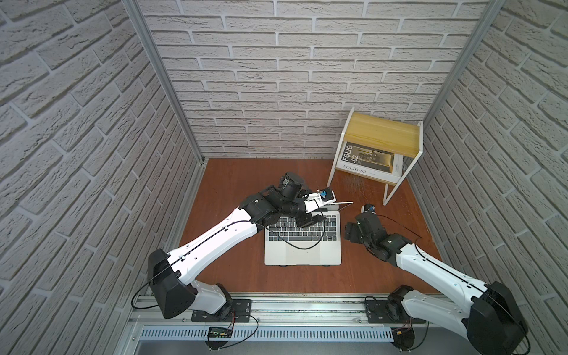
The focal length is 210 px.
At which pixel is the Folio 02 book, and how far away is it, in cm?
(356, 157), 96.2 cm
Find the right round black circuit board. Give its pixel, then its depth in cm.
(403, 337), 71.5 cm
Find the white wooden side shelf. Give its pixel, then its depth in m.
(396, 136), 0.867 m
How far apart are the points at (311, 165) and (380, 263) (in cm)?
59.0
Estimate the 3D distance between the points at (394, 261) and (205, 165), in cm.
104.2
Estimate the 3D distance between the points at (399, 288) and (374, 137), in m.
0.55
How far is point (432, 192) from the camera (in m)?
1.03
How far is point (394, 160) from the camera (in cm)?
95.0
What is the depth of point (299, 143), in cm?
118.4
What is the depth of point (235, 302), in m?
0.77
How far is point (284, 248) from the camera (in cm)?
85.6
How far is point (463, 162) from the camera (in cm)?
84.0
